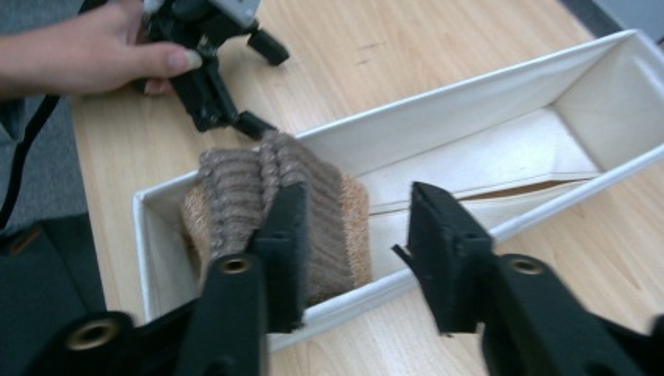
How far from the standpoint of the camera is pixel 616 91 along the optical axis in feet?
0.984

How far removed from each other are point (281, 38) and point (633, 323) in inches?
16.95

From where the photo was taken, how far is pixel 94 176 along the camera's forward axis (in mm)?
300

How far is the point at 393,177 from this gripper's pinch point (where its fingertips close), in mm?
206

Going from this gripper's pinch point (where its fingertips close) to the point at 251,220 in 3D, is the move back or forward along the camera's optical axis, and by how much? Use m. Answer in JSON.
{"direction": "forward", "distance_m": 0.049}

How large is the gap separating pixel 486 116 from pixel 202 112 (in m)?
0.248

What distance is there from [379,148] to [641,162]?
17.7cm

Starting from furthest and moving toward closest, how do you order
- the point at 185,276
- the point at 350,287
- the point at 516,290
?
the point at 185,276 > the point at 350,287 > the point at 516,290

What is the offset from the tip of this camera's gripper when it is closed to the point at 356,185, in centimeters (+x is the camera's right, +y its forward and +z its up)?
(1.0, 13.4, 1.1)

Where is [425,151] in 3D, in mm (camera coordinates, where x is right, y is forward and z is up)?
(90, 324, 36)

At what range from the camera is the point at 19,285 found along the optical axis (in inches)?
12.49

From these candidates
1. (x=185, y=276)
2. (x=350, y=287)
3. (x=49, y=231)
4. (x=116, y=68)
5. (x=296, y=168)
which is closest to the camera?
(x=296, y=168)

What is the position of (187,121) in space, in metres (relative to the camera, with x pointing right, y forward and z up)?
(-0.140, 0.330, 0.066)

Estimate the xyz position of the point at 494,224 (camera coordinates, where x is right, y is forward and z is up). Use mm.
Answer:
(140, 290, -31)

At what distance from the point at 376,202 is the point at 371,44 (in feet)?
0.655

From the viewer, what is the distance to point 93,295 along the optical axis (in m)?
0.327

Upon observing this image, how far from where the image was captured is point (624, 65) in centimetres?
29.0

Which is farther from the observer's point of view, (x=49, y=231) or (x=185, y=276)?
(x=49, y=231)

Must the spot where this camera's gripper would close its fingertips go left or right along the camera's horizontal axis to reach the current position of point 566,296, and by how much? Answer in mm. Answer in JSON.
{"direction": "right", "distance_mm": 33}

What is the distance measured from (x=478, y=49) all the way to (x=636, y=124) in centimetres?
17.9

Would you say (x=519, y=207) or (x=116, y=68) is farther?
(x=519, y=207)

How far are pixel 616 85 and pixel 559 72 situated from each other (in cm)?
5.4

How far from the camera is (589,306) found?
11.19 inches

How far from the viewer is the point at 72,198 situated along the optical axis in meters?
0.908

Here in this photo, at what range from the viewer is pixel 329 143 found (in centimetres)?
24.0

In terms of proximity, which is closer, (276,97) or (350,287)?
(350,287)

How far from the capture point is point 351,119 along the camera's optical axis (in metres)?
0.227
